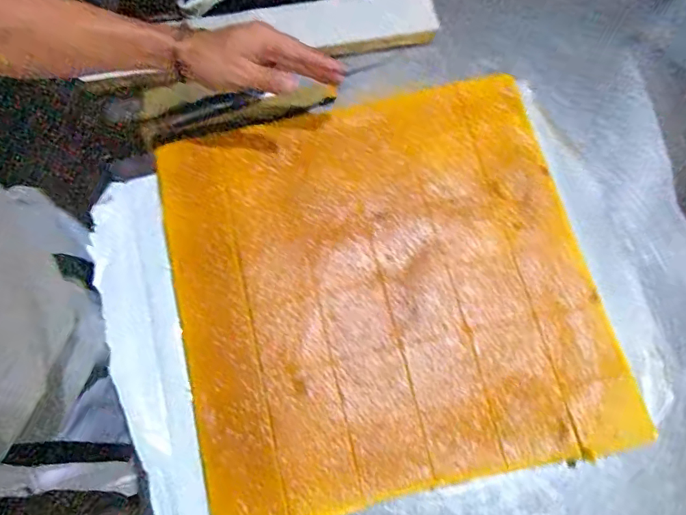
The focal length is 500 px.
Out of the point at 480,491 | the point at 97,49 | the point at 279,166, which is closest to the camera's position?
the point at 97,49

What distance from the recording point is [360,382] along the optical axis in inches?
19.81

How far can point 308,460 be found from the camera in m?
0.480

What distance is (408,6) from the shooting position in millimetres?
656

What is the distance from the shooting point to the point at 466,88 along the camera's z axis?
617mm

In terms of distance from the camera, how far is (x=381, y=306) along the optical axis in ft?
1.735

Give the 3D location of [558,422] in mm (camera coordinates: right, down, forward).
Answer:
(210, 162, 506)

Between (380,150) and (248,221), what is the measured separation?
172mm

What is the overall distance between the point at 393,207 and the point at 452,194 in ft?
0.224

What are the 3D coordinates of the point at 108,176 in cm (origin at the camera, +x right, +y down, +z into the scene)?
(-28.7, -9.9, 59.7)

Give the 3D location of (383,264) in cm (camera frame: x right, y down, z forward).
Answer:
(4.3, 0.7, 54.4)

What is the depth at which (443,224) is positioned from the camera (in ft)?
1.850

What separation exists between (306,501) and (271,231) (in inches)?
10.84

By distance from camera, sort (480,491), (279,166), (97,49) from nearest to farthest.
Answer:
(97,49) → (480,491) → (279,166)

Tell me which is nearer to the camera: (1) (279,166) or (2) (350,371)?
(2) (350,371)

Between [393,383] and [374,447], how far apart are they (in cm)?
6.5

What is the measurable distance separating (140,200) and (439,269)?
360mm

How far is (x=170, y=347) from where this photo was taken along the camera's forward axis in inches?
21.35

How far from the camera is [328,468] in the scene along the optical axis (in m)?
0.480

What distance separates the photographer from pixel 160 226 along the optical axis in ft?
1.915

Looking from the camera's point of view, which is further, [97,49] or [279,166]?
[279,166]

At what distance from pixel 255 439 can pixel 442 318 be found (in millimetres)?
226

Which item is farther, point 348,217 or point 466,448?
point 348,217
